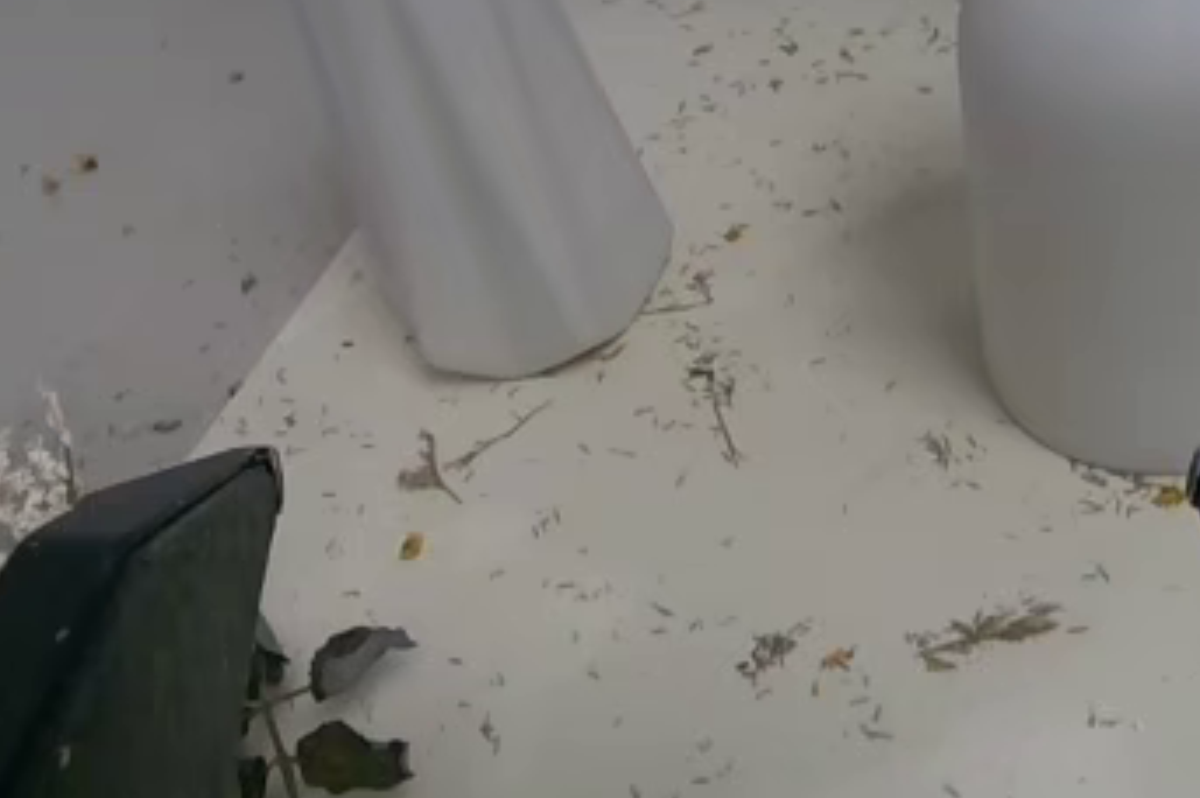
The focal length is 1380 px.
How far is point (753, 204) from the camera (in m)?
0.379
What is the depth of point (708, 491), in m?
0.318
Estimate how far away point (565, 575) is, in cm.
31.3
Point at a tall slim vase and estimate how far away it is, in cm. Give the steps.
Pixel: (512, 215)
Edges: (337, 118), (559, 7)
Size in pixels = √((559 − 337)² + (118 − 7)²) = 248 px
Physical size ≈ 5.5 cm
Depth = focal length × physical size ÷ size in pixels = 1380 × 5.5 ÷ 248 = 30.6 cm
